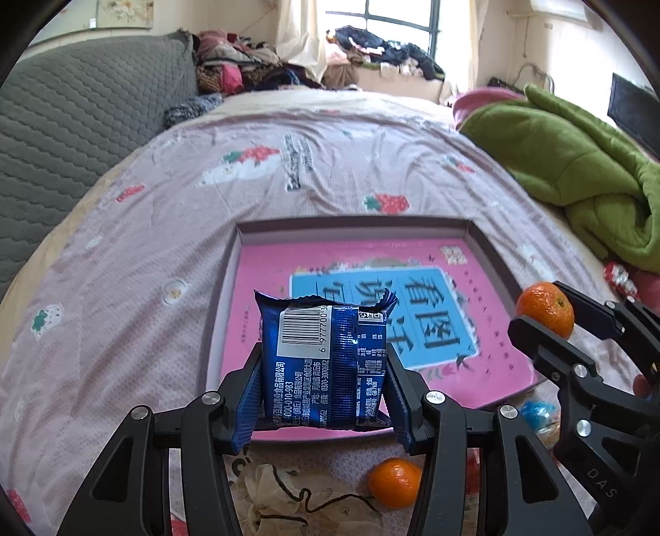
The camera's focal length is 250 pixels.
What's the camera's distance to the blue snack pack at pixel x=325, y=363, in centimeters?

roughly 9.7 cm

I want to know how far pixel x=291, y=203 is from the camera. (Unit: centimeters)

roughly 34.5 cm

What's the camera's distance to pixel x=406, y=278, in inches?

roughly 10.1 in

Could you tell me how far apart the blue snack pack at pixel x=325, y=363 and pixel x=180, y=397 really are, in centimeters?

roughly 15.2 cm

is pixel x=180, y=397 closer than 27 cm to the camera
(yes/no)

yes

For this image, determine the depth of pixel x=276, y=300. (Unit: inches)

roughly 4.4 in

